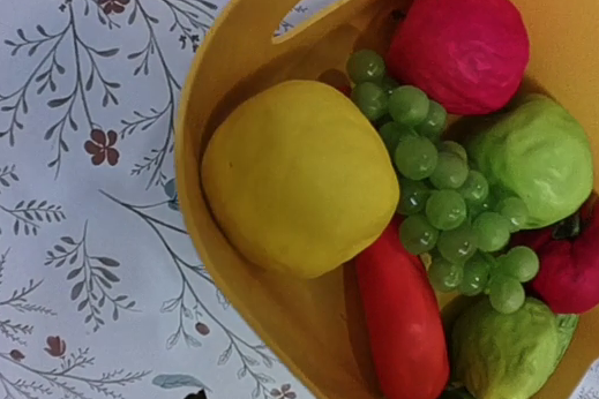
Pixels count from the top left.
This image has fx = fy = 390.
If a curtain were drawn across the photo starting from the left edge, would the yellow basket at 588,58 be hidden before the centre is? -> no
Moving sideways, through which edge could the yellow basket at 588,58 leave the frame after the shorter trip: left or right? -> right
